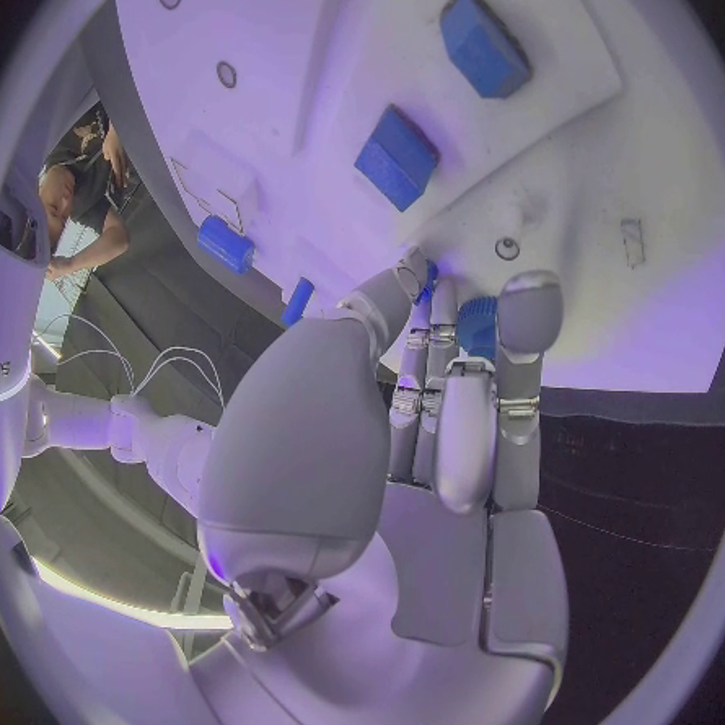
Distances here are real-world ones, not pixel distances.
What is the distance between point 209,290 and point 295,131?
1386 millimetres

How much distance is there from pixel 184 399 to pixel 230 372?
31.5cm

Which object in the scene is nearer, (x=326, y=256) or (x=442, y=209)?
(x=442, y=209)

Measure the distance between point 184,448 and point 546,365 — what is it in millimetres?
426

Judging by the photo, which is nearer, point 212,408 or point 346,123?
point 346,123

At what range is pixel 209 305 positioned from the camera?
1109 millimetres

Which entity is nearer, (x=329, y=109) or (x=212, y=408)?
(x=329, y=109)

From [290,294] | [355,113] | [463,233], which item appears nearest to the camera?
[355,113]

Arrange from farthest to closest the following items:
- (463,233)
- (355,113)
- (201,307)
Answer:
(201,307) > (463,233) > (355,113)

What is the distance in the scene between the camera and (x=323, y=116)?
0.067 metres

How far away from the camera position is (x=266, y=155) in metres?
0.096

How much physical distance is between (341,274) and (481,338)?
0.112m

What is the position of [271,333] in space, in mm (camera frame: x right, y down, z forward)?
(-536, -136, 1227)

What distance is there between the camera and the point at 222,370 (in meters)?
1.122

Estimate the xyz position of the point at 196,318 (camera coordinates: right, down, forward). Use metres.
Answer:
(-0.980, -0.199, 1.076)

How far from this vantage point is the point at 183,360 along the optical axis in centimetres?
102.5

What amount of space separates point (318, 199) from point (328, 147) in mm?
35

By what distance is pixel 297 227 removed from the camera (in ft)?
0.488

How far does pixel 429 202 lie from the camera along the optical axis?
0.078 meters

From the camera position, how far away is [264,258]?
236 millimetres

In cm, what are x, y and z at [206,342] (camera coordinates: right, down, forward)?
(-91.1, -8.5, 109.6)

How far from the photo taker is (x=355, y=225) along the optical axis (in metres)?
0.117

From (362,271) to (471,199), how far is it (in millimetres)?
94
